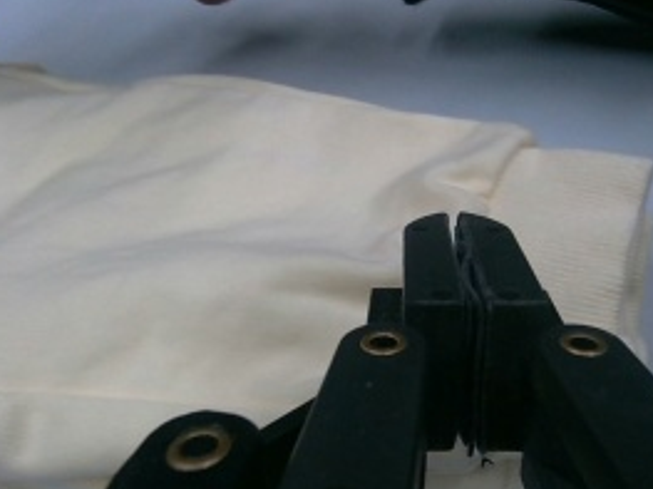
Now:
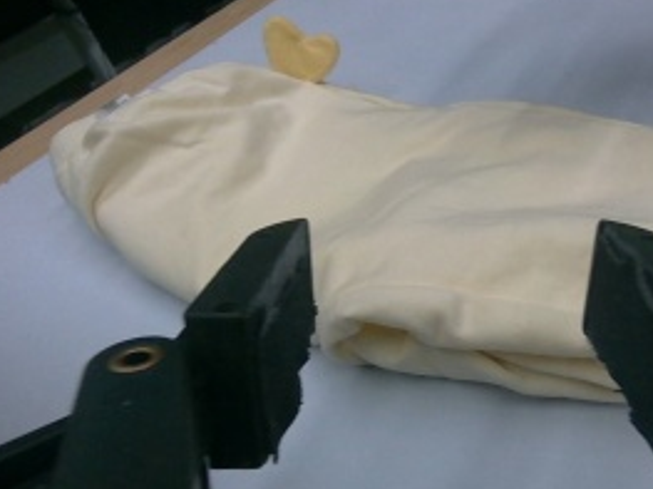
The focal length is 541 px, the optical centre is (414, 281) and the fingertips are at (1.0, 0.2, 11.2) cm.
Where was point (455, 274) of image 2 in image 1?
[22, 365]
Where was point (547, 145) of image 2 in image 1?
[240, 135]
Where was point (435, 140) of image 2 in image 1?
[103, 134]
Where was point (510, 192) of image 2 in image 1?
[169, 210]
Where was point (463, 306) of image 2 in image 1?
[27, 418]
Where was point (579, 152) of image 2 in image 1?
[277, 143]
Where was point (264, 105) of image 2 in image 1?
out of view
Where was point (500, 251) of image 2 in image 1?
[96, 320]
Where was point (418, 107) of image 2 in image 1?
[93, 89]
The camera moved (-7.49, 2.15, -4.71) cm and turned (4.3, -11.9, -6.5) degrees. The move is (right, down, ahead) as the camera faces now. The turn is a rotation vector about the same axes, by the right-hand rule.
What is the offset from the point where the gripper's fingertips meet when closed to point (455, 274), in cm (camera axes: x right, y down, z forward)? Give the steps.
Same point in image 1: (22, 365)
Lens distortion: small
Corrected for the turn = (22, 365) rotated by (-4.3, 11.9, 6.5) degrees = (162, 360)
Shift in x = 162 − 455 = -293 px
Pixels from centre = 162 − 414 = -252 px
Depth = (focal length × move right − pixels from centre × move ahead) / shift = (541 × (-7.49) − (-252) × (-4.71)) / (-293) = (-4052.09 − 1186.92) / (-293) = -5239.01 / (-293) = 17.9 cm
Right of the camera = (x − centre x) × depth / focal length = (455 − 414) × 17.9 / 541 = 1.4 cm
Down from the camera = (y − centre y) × depth / focal length = (274 − 281) × 17.9 / 541 = -0.2 cm
Offset = (right, down, depth) − fingertips = (1.4, -0.2, 17.9) − (1.0, 0.2, 11.2) = (0.4, -0.4, 6.7) cm
Between the fingers? no
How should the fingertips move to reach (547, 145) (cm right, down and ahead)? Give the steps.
Same point in image 1: (240, 135)
Lens distortion: small
Corrected for the turn = (240, 135) rotated by (-4.3, 11.9, 6.5) degrees = (374, 171)
Shift in x = 374 − 547 = -173 px
Pixels from centre = 374 − 414 = -40 px
Depth = (focal length × move right − pixels from centre × move ahead) / shift = (541 × (-7.49) − (-40) × (-4.71)) / (-173) = (-4052.09 − 188.4) / (-173) = -4240.49 / (-173) = 24.5 cm
Right of the camera = (x − centre x) × depth / focal length = (547 − 414) × 24.5 / 541 = 6.0 cm
Down from the camera = (y − centre y) × depth / focal length = (145 − 281) × 24.5 / 541 = -6.2 cm
Offset = (right, down, depth) − fingertips = (6.0, -6.2, 24.5) − (1.0, 0.2, 11.2) = (5.0, -6.4, 13.3) cm
Between the fingers? no
